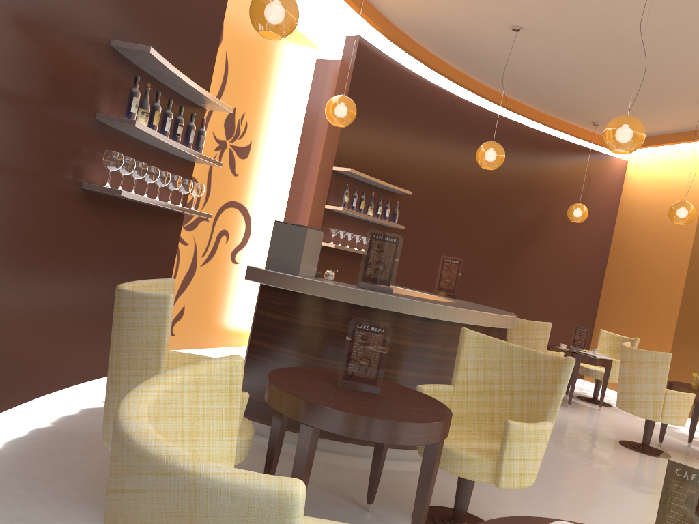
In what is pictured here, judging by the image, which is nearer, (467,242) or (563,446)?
(563,446)

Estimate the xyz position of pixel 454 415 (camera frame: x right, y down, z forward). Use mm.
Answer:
(604, 887, 3489)

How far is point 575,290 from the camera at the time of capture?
9829mm

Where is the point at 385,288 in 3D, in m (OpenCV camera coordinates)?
(0.25, 0.18, 4.19)

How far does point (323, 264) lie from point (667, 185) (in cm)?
569

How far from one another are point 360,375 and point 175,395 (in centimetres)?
177

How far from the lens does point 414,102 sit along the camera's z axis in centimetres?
784

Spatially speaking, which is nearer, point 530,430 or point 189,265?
point 530,430

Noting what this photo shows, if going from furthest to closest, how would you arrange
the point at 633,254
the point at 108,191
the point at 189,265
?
the point at 633,254 > the point at 189,265 > the point at 108,191

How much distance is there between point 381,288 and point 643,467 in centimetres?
310

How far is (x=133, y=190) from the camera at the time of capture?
3.99 meters

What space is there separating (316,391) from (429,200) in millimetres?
5953

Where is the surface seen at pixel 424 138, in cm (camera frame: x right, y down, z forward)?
(100, -165, 806)

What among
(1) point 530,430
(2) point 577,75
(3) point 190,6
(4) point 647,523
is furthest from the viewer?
(2) point 577,75

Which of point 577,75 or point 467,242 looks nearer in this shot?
point 577,75

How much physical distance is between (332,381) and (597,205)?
8192 mm

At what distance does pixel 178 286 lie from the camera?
6134 mm

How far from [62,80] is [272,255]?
1656 millimetres

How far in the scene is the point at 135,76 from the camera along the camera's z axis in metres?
3.73

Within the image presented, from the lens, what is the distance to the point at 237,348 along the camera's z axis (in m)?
7.08

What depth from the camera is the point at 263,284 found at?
403 cm

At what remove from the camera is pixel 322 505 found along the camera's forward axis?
313 cm

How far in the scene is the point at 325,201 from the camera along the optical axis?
22.6 feet
